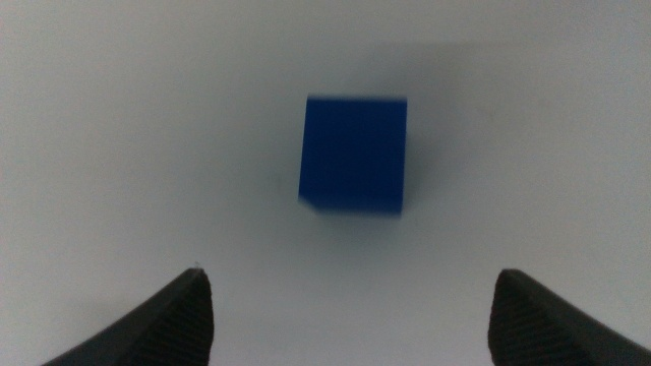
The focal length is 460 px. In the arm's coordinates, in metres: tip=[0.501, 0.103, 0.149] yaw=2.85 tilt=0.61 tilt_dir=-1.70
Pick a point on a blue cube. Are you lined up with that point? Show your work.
Blue cube: pixel (355, 154)
Where the gripper would land, going straight down: (366, 306)
Gap right in the picture: about -0.001 m
Gap up in the picture: about 0.071 m
Picture right, in the arm's axes = (cos(yaw), sin(yaw)) = (cos(2.85), sin(2.85)) = (-0.958, 0.287)
Picture up, in the arm's axes = (-sin(yaw), cos(yaw)) = (-0.287, -0.958)
Move = gap right * picture right + gap up * picture up = -0.001 * (-0.958, 0.287) + 0.071 * (-0.287, -0.958) = (-0.019, -0.068) m
New position = tip + move = (0.501, 0.103) + (-0.019, -0.068) = (0.482, 0.035) m
Length of the move = sqrt((-0.019)^2 + (-0.068)^2) = 0.071 m
Lined up (within 0.02 m)? 0.071 >= 0.02, so no
